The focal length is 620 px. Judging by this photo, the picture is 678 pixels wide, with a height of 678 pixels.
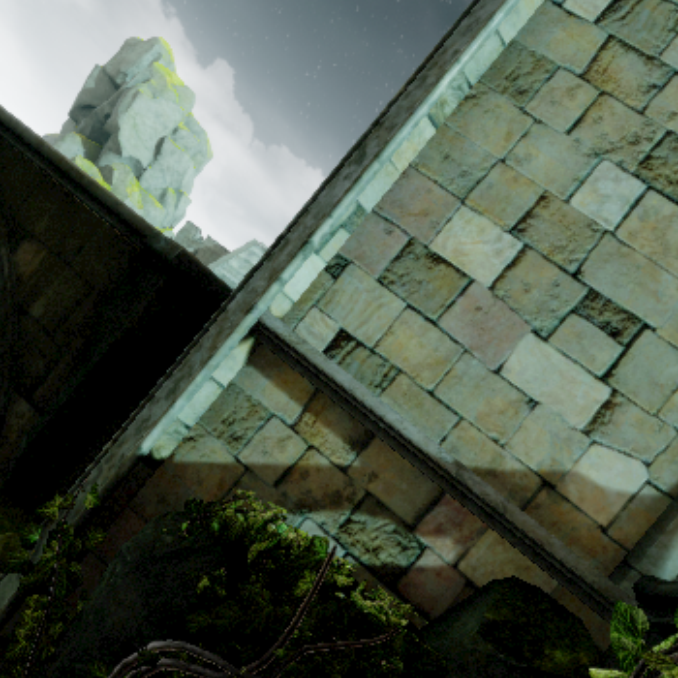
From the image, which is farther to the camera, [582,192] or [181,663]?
[582,192]

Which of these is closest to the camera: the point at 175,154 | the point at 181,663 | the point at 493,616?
the point at 181,663

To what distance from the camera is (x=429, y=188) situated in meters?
5.33

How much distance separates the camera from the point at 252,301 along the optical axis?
5125mm

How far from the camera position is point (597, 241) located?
5059mm

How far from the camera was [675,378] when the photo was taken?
4.72 meters

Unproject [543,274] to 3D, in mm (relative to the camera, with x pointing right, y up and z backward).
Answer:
(1571, 473, -5036)

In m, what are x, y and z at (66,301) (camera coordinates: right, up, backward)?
(-3.65, 0.48, -8.18)

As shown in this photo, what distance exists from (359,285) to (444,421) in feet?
4.27

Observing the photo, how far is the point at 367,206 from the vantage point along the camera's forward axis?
5.31 metres

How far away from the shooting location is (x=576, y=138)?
17.4 ft

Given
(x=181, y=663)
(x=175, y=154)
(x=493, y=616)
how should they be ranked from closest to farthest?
(x=181, y=663) → (x=493, y=616) → (x=175, y=154)

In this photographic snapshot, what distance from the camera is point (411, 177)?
537 centimetres

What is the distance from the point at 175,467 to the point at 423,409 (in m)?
2.07

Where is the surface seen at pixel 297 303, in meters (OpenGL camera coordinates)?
(-0.36, 0.27, -5.20)

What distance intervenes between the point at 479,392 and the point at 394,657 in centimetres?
209

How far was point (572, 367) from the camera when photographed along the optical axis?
4823mm

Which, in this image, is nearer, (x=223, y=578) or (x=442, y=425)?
(x=223, y=578)

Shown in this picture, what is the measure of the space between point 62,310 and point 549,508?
6552 mm

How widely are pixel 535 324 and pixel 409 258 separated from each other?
1.12m

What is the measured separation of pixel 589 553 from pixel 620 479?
0.58 m

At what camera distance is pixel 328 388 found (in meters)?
4.96

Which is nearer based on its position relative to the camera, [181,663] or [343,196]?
[181,663]
